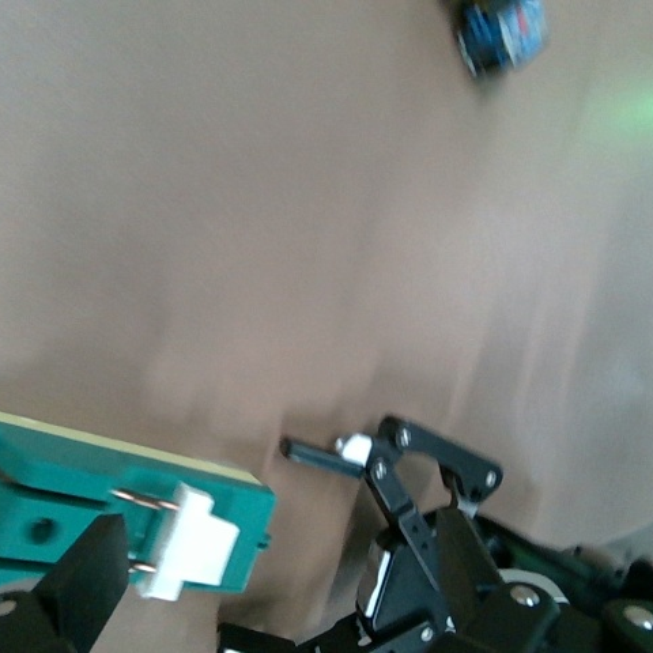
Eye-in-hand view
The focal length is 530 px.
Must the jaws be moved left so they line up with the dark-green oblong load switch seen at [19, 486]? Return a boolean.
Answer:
True
